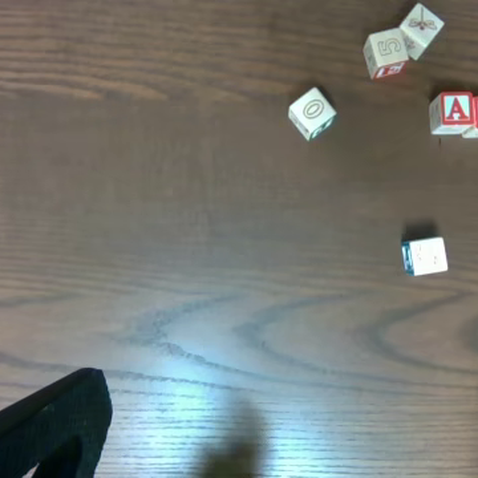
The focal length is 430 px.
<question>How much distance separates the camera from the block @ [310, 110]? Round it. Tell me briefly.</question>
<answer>Estimated at 37cm.</answer>
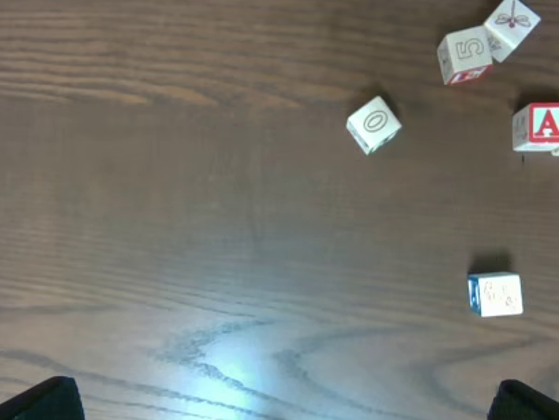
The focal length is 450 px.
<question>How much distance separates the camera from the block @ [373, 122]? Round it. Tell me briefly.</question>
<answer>Estimated at 34cm.</answer>
